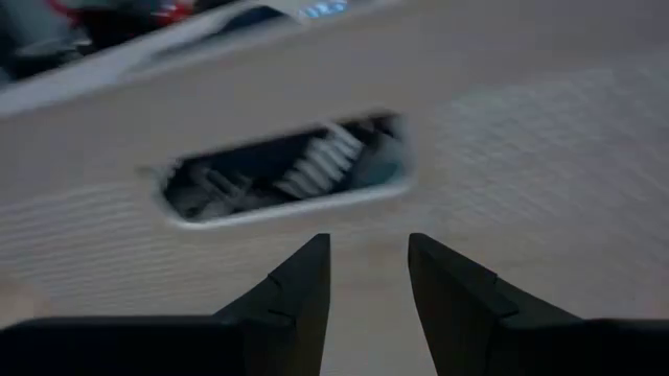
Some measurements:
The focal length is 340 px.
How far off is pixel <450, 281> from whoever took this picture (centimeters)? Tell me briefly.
From where the picture was taken, pixel <450, 281> is about 7.5 cm away.
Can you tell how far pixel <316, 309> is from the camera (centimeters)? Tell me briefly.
Seen from the camera, pixel <316, 309> lies at a depth of 7.6 cm.
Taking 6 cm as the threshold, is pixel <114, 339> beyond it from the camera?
Nope.
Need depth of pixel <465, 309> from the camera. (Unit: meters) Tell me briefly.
Along the camera's viewing axis, pixel <465, 309> is 0.068 m out.
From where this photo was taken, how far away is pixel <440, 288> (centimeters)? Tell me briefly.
Measured from the camera, pixel <440, 288> is 7.9 cm away.
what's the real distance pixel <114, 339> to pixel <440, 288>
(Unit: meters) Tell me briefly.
The straight-line distance between pixel <114, 339> and pixel <440, 288> is 0.065 m.
